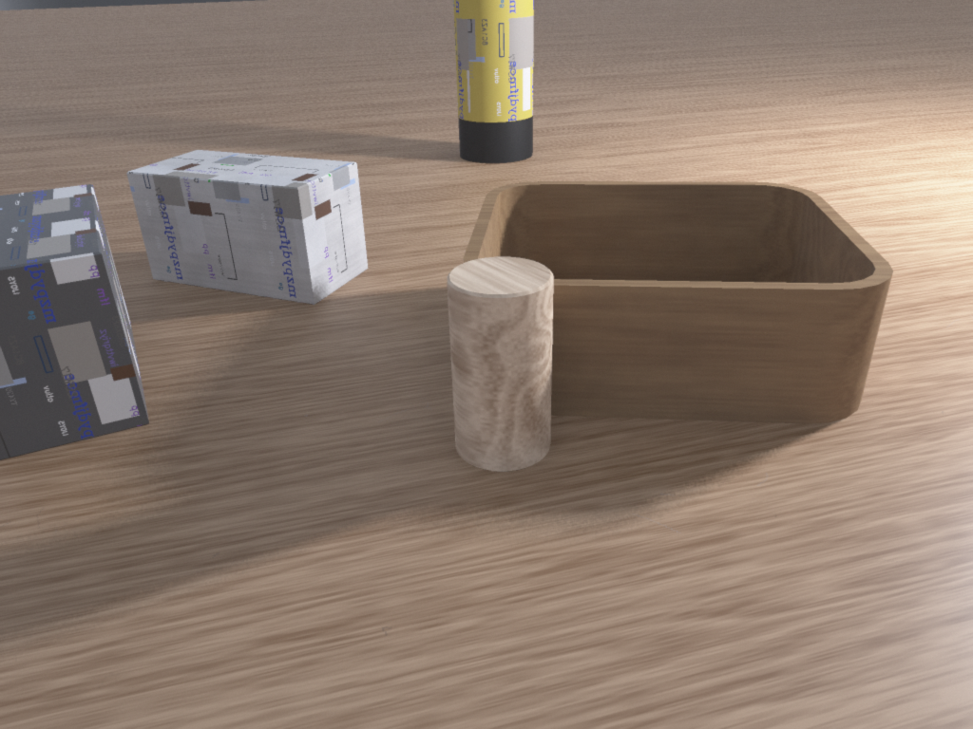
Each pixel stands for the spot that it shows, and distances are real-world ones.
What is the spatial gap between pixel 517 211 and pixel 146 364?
0.222m

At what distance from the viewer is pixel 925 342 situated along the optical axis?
1.284 feet

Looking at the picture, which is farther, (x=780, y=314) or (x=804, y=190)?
(x=804, y=190)

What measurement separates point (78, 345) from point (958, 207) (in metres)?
0.616

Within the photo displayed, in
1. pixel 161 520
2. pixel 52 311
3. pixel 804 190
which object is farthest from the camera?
pixel 804 190

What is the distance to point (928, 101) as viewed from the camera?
99.5cm

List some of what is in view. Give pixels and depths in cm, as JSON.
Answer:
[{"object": "cylinder", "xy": [501, 361], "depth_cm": 27.7}, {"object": "bin", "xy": [696, 324], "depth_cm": 31.0}]

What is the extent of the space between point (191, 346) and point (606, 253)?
246mm

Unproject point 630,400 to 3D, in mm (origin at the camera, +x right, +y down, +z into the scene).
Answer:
(63, 16, 330)

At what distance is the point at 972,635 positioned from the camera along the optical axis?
225 millimetres

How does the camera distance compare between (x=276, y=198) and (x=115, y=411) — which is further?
(x=276, y=198)

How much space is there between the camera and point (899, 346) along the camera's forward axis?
38.7cm

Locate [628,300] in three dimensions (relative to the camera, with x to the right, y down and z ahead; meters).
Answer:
(0.058, -0.026, 0.308)

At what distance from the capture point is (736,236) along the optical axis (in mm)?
448

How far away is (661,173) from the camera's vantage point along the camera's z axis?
2.309ft

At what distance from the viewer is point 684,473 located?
0.298m

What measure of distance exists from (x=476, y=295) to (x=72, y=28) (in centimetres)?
300.0

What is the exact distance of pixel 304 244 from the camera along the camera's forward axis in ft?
1.426
